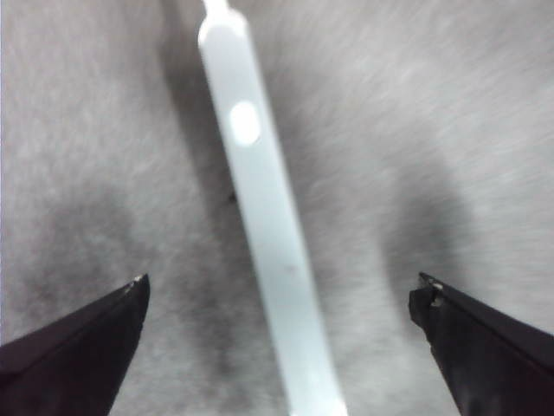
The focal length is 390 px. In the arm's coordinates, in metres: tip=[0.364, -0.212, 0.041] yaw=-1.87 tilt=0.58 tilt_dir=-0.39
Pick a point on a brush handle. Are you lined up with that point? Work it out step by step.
Brush handle: at (264, 225)
Spot straight below the gripper: (280, 289)
Offset right in the image ~ -0.007 m
Offset up in the image ~ 0.025 m
Image right, in the arm's axes = (cos(yaw), sin(yaw)) = (cos(-1.87), sin(-1.87)) = (-0.295, -0.956)
Image up, in the arm's axes = (-sin(yaw), cos(yaw)) = (0.956, -0.295)
Move = offset right * image right + offset up * image up = -0.007 * (-0.295, -0.956) + 0.025 * (0.956, -0.295) = (0.026, -0.001) m
Goal = tip + move = (0.364, -0.212) + (0.026, -0.001) = (0.390, -0.213) m
Length of the move = sqrt(0.026**2 + (-0.001)**2) = 0.026 m
Lined up (within 0.02 m)? 0.026 >= 0.02, so no
